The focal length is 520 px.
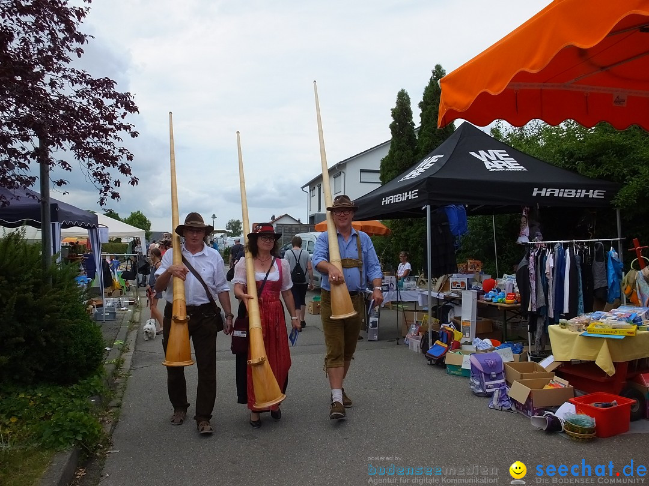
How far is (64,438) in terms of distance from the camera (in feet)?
13.4

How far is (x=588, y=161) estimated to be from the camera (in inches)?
320

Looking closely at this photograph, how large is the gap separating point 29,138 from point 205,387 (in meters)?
2.70

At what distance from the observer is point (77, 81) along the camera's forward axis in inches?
196

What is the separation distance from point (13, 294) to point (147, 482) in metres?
2.49

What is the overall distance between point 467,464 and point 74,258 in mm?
10930

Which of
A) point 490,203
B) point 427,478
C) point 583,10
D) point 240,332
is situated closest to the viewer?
point 583,10

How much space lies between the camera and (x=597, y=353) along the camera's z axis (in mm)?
4871

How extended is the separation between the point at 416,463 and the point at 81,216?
9.39m

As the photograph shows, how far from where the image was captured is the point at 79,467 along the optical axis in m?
3.99

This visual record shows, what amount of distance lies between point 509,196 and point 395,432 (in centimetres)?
405

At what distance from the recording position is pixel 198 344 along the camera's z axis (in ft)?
15.0

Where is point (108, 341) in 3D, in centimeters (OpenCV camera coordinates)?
(-378, 172, 906)

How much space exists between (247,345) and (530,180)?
4832 mm

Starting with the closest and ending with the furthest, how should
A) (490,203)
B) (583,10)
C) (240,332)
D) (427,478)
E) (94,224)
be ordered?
(583,10) < (427,478) < (240,332) < (490,203) < (94,224)

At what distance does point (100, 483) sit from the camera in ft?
12.2

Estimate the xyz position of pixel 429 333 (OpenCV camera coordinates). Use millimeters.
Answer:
(1511, 1303, 7465)

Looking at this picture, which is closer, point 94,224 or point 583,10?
point 583,10

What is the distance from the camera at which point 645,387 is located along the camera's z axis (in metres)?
4.75

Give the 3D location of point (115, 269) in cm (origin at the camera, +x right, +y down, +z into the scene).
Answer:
(-859, 108, 2131)

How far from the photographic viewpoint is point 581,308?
6551mm

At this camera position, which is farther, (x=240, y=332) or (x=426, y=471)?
(x=240, y=332)

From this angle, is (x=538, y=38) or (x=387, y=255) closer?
(x=538, y=38)
